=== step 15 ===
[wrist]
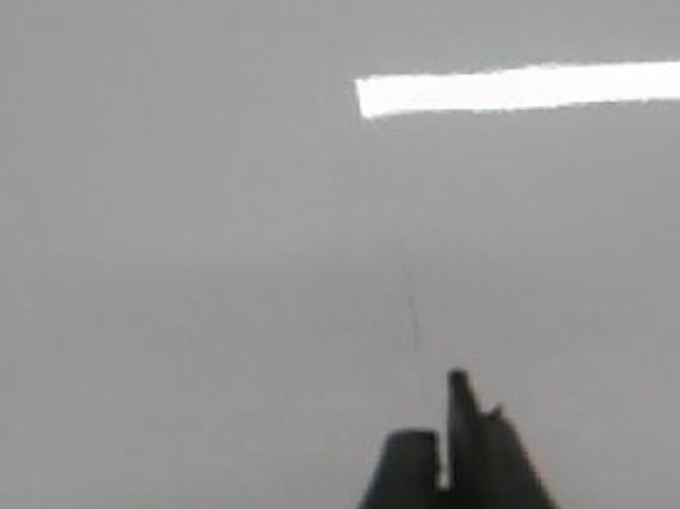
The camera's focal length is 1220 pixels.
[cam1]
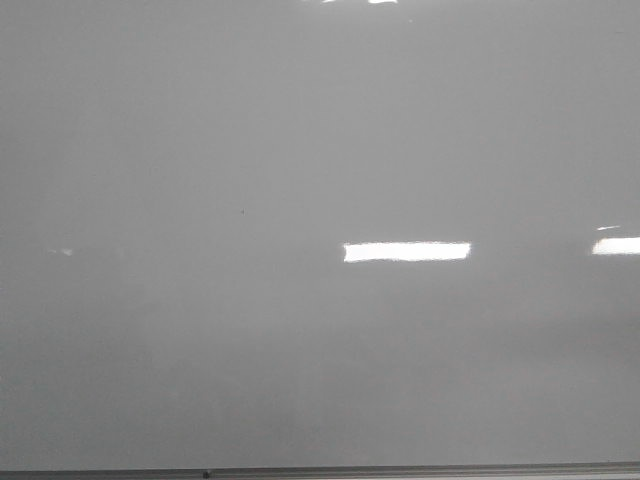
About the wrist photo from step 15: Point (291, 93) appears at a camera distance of 316 millimeters.
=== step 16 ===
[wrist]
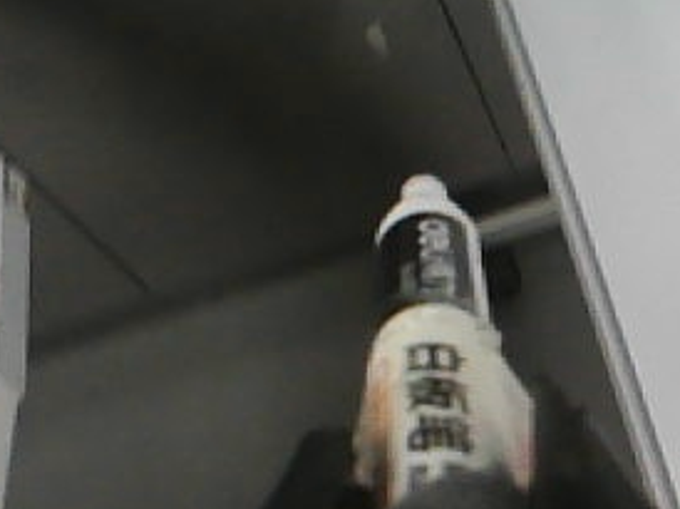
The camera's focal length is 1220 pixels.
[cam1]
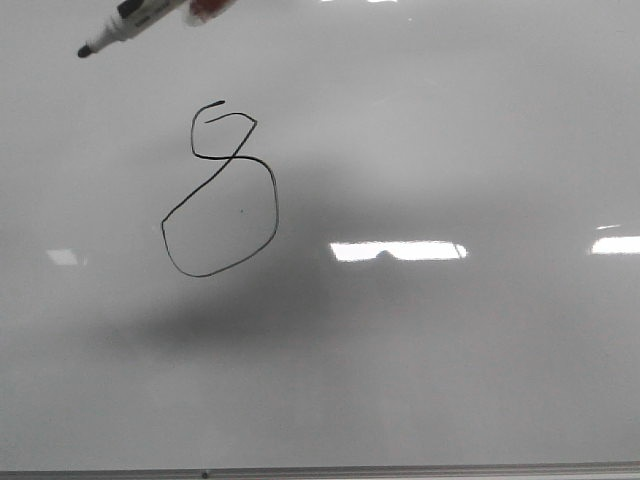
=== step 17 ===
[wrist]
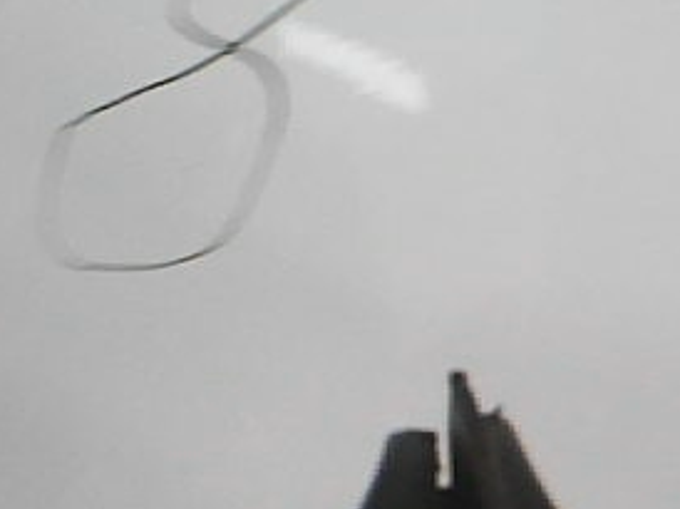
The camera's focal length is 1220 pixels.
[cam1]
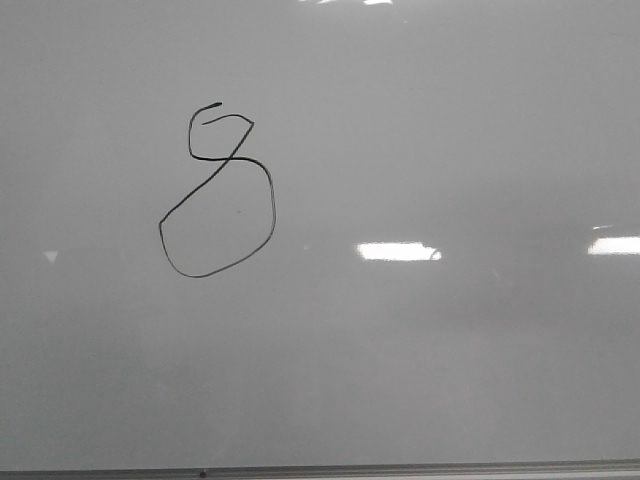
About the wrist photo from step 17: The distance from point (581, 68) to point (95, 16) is 206 millimeters.
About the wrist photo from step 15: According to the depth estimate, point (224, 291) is 312 millimeters from the camera.
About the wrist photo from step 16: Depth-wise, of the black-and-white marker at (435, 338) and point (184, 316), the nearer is the black-and-white marker at (435, 338).
